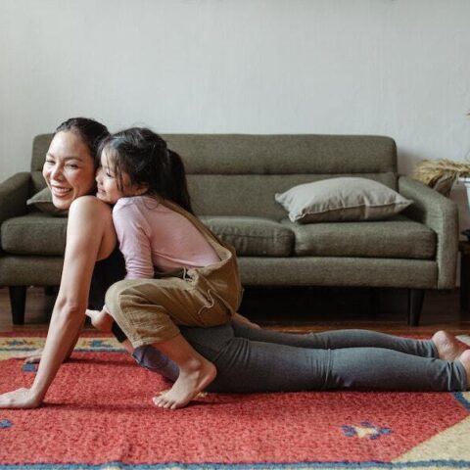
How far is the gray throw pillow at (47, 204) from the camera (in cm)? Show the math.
Edge pixels: (42, 188), (65, 216)
Real size ≈ 14.4 cm
Size in the image = √((65 - 42)² + (216 - 188)²) = 36 px
Focal length ≈ 750 px
Depth = focal length × real size / size in the image = 750 × 14.4 / 36 = 300.0 cm
